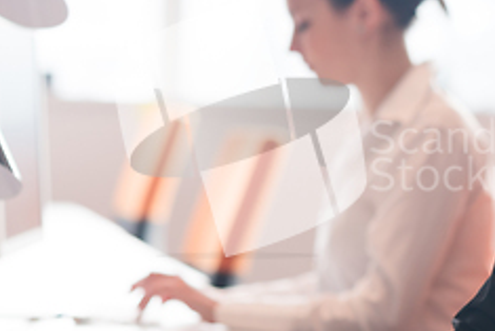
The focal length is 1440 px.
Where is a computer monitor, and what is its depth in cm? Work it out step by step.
Location: (15, 127)
Edge pixels: (3, 17), (15, 249)
Apparent size = √((15 − 3)² + (249 − 17)²) = 232 px
Actual size ≈ 34.8 cm
Depth = focal length × actual size ÷ apparent size = 1440 × 34.8 ÷ 232 = 216.0 cm
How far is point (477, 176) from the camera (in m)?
2.205
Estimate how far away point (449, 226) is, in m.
2.170
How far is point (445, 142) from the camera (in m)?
2.199
